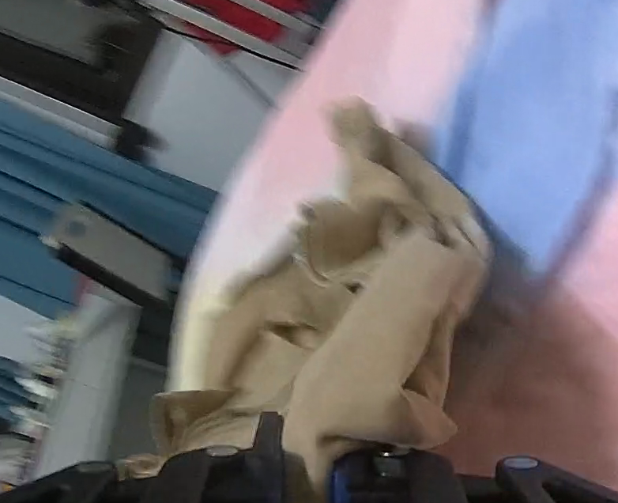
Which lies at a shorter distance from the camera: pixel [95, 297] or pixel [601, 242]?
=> pixel [601, 242]
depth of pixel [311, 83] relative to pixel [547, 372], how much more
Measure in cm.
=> 41
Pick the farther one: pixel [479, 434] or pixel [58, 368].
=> pixel [58, 368]
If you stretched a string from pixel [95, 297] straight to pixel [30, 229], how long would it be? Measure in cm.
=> 43
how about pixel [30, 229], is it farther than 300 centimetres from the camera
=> No.
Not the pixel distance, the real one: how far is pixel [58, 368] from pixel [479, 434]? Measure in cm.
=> 174
